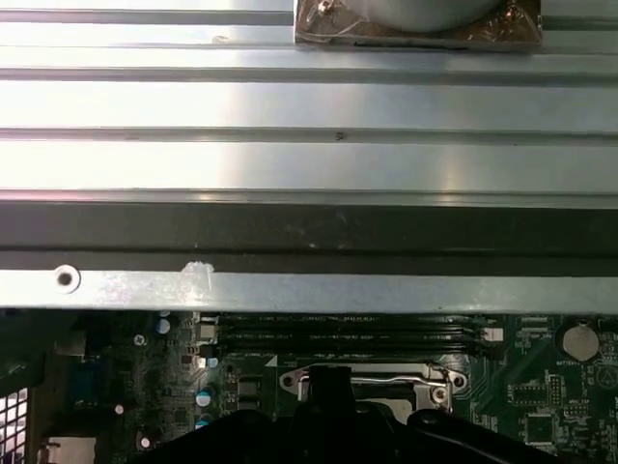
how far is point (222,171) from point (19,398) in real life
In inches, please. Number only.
6.1
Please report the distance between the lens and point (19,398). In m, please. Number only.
0.167
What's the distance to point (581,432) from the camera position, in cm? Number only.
20.9
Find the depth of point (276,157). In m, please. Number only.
0.247
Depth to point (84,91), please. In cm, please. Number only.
24.5
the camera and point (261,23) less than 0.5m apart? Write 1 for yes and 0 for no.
1
